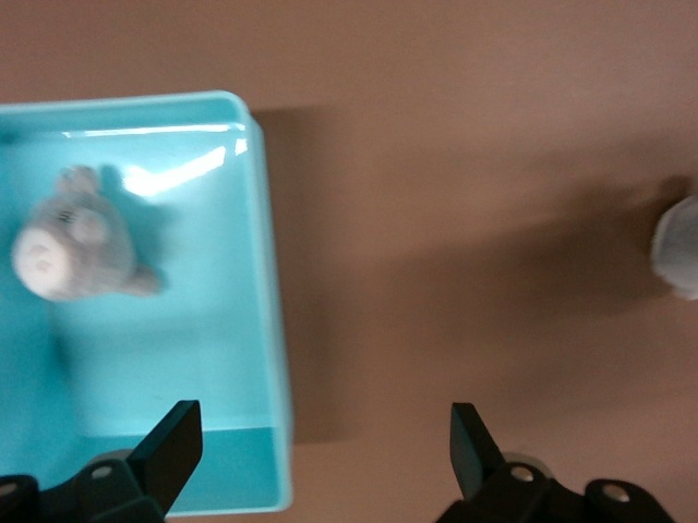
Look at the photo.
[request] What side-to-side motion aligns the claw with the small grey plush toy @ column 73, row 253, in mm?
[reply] Left 196 mm
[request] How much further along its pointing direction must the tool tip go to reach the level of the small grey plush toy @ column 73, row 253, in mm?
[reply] 151 mm
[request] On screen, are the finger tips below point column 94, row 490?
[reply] No
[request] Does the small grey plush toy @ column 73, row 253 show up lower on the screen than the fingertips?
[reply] No
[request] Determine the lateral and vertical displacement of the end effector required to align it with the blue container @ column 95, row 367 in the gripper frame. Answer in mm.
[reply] Left 245 mm, then down 60 mm
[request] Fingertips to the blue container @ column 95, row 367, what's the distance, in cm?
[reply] 35.2 cm
